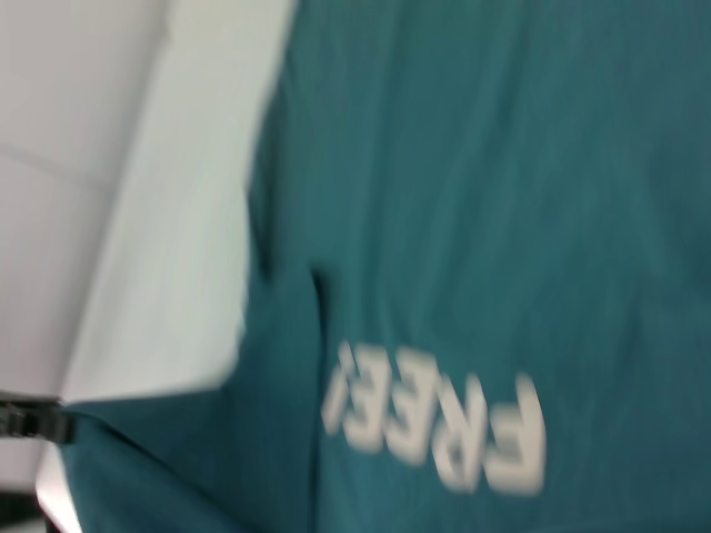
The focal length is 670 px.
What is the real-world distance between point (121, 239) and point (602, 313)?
25.61 inches

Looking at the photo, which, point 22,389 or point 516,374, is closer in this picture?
point 516,374

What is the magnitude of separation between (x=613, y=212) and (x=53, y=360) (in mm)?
851

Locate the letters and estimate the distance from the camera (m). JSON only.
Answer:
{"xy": [439, 422], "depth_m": 0.370}

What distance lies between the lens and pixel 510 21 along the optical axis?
40.9 centimetres

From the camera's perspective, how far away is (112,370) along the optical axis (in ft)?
2.434

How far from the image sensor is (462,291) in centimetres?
38.3

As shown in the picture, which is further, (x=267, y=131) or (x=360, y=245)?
(x=267, y=131)

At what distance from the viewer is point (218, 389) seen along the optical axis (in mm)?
534

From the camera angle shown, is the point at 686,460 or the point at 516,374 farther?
the point at 516,374

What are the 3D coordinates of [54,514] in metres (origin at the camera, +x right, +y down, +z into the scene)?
(-0.355, 0.283, 0.786)

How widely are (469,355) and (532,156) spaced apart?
0.115 meters

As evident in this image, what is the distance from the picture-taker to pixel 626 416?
295 mm

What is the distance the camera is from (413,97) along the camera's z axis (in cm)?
46.0

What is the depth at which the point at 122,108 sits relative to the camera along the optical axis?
0.963 m

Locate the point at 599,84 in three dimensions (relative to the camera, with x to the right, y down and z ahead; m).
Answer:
(0.122, -0.096, 0.351)

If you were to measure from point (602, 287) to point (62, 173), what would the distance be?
818 mm

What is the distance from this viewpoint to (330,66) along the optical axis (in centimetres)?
55.4
